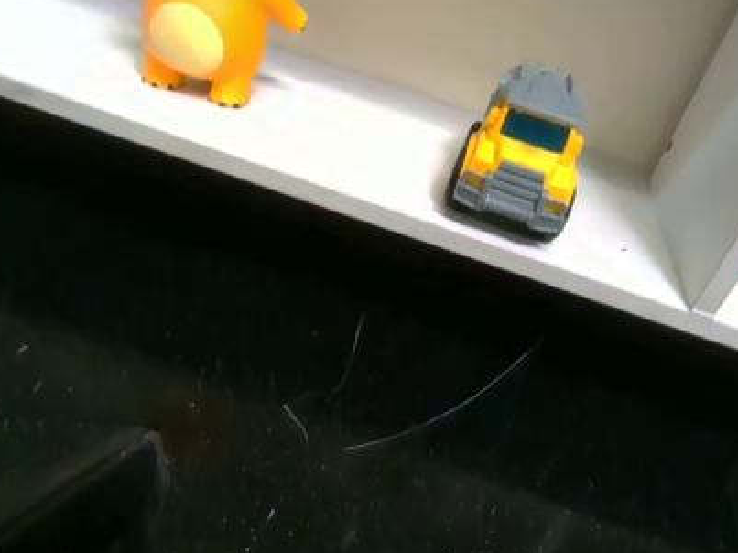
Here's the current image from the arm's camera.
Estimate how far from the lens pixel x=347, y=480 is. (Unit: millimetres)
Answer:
273
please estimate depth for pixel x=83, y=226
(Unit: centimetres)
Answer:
38.9
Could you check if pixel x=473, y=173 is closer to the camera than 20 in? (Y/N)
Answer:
Y
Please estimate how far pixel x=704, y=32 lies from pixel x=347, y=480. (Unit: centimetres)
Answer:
36.7
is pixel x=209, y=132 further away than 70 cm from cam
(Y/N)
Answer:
N
